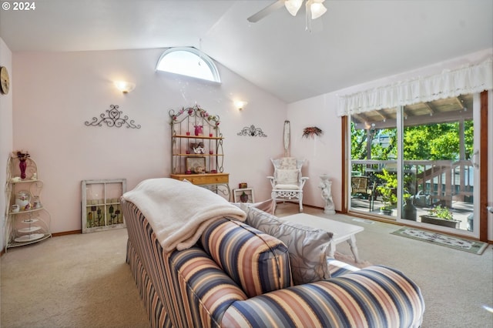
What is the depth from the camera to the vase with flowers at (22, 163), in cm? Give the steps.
Opposite edges: (17, 150), (25, 179)
Physical span across the view: about 34.7 cm
Span in the image = sqrt((25 - 17)^2 + (179 - 150)^2) = 30 px
Focal length: about 240 px
Depth = focal length * physical span / span in the image = 240 * 34.7 / 30 = 277.6 cm
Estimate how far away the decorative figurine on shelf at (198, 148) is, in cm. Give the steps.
Opposite edges: (189, 147), (204, 147)
Physical span across the view: about 24.9 cm
Span in the image = 204 - 189 = 15 px
Depth = focal length * physical span / span in the image = 240 * 24.9 / 15 = 398.4 cm
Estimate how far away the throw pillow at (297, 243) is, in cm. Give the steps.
Opposite edges: (241, 205), (333, 236)
Physical span across the view: about 31.4 cm
Span in the image = sqrt((333 - 241)^2 + (236 - 205)^2) = 97 px
Depth = focal length * physical span / span in the image = 240 * 31.4 / 97 = 77.7 cm
